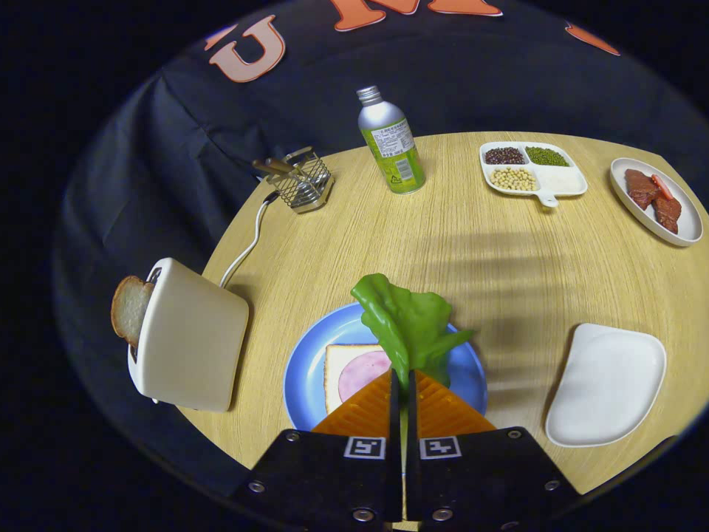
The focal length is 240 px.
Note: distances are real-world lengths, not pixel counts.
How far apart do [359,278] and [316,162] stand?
0.284 m

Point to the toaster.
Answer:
[187,336]

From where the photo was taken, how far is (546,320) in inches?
6.79

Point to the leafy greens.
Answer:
[405,321]

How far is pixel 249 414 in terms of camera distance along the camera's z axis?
0.882 feet

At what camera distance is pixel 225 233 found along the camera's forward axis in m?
0.620

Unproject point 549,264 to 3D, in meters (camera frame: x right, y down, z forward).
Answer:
(0.206, -0.005, 0.198)

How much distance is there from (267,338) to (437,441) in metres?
0.316

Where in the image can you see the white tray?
[608,384]

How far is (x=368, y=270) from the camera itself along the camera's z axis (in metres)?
0.311

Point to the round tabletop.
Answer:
(487, 251)

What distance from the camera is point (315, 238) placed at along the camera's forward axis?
399mm

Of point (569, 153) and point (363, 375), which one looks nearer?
point (363, 375)

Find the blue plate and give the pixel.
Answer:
(306, 377)

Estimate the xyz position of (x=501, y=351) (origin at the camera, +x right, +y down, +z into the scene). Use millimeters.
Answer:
(132, 92, 181)

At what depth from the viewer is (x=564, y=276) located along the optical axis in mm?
182

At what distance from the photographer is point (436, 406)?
0.089m

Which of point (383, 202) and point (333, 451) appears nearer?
point (333, 451)

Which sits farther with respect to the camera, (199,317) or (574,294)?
(199,317)

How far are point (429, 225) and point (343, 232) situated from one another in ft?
0.445

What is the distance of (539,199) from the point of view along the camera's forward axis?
0.244 metres

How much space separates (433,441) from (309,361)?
0.689 ft
